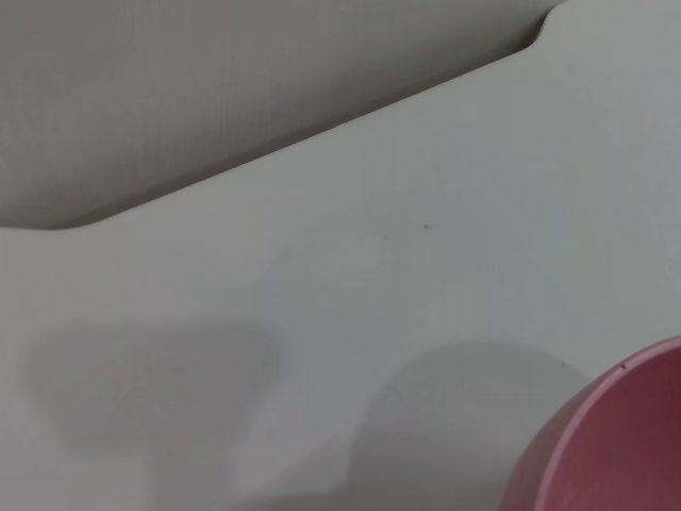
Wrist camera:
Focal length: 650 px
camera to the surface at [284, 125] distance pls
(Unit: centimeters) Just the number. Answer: 37.8
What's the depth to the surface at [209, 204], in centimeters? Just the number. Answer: 32.2
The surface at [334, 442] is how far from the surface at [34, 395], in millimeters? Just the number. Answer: 122
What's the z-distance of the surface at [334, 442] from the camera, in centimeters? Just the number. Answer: 26.9
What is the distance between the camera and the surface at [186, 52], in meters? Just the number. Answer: 0.294
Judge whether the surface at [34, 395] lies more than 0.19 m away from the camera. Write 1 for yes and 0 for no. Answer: 1
